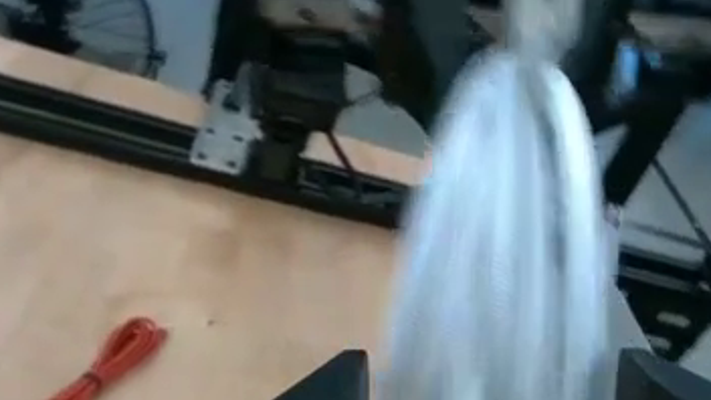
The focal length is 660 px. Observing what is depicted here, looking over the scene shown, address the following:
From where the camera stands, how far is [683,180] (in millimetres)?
3444

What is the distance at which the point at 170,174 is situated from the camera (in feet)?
2.27

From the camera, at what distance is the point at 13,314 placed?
0.50 metres

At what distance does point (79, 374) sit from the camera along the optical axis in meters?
0.47

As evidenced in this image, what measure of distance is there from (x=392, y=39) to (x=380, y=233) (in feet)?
1.64

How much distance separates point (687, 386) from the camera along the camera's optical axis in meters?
0.08

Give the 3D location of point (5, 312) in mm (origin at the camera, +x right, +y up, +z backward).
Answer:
(-251, -82, -496)

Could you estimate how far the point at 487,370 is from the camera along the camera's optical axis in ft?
0.37

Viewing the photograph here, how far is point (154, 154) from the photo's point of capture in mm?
688

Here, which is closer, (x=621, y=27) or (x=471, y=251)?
(x=471, y=251)

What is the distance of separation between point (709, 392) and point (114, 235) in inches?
22.63

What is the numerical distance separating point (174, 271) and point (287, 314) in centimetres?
10.3

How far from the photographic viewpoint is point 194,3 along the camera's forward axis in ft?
9.86

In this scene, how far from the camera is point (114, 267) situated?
564 mm

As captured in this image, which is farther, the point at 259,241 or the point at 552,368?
the point at 259,241

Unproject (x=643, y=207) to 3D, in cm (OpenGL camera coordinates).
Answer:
(141.7, -3.2, -308.7)

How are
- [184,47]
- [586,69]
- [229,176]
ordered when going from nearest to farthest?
1. [586,69]
2. [229,176]
3. [184,47]

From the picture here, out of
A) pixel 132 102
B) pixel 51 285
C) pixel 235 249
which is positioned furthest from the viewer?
pixel 132 102

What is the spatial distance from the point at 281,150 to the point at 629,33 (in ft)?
1.64

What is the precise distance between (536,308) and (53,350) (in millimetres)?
450

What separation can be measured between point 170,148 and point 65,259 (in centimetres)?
18.4

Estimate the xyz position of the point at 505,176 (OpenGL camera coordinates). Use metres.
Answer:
(0.029, 0.004, -0.122)

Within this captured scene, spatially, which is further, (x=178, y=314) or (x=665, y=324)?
(x=665, y=324)
